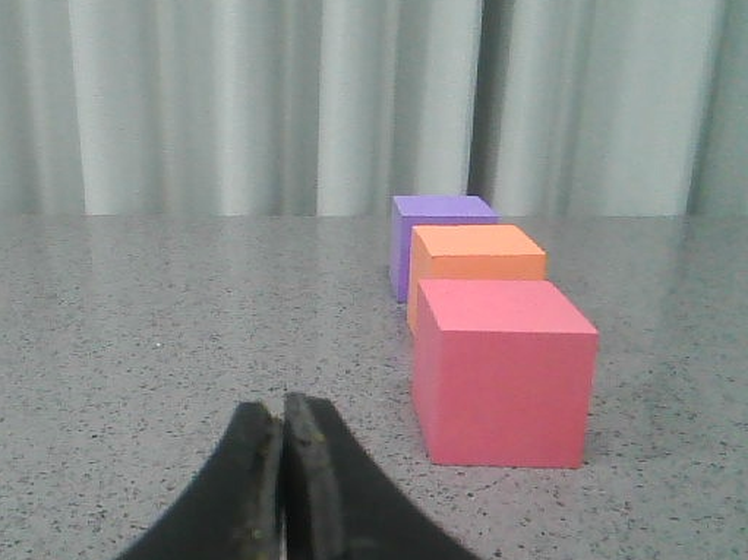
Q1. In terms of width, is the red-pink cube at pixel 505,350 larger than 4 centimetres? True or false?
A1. True

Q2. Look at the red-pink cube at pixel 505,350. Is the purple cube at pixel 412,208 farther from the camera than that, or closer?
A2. Farther

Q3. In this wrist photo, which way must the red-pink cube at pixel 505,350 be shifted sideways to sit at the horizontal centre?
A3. Left

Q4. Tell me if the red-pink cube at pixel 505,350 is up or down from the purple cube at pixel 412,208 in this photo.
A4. Down

